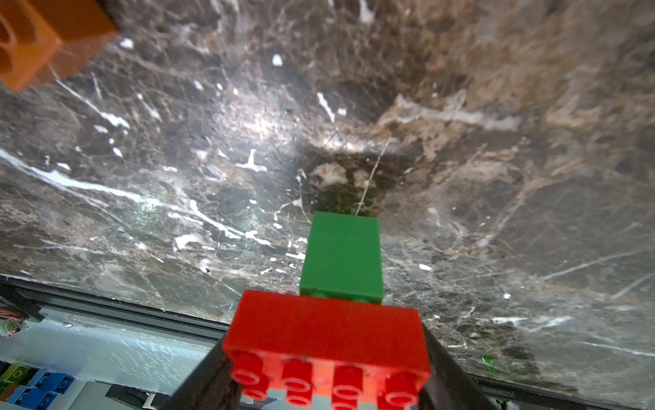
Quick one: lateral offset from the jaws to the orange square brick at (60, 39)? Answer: 2.8 inches left
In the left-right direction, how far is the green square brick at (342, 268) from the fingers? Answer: 0.2 inches right
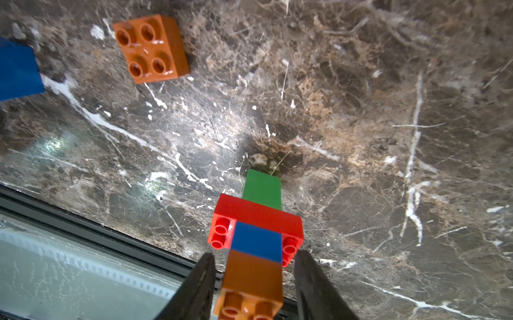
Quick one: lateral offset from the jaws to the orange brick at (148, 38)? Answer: 2.6 inches left
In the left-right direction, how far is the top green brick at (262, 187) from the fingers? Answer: 0.2 inches right
